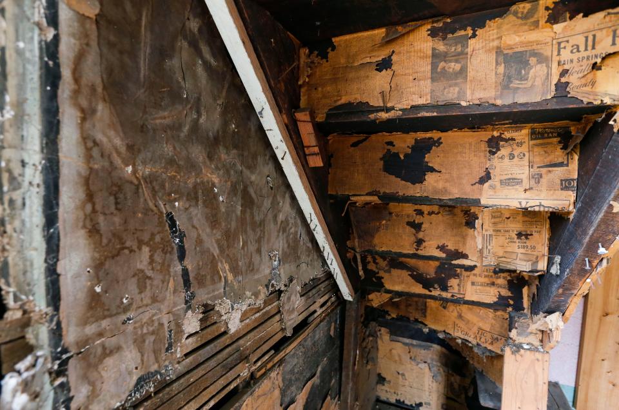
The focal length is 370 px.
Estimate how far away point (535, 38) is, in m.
0.975
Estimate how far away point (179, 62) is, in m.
0.845
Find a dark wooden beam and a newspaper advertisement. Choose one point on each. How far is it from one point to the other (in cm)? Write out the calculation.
Dark wooden beam: pixel (451, 117), depth ~ 109.3 cm
Newspaper advertisement: pixel (533, 169), depth ~ 119.4 cm
Difference in the image plane ~ 33.9 cm
Depth difference = 119.4 - 109.3 = 10.1 cm
Straight-line distance = sqrt(difference in the image plane**2 + depth difference**2) = sqrt(33.9**2 + 10.1**2) = 35.4 cm
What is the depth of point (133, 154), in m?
0.758
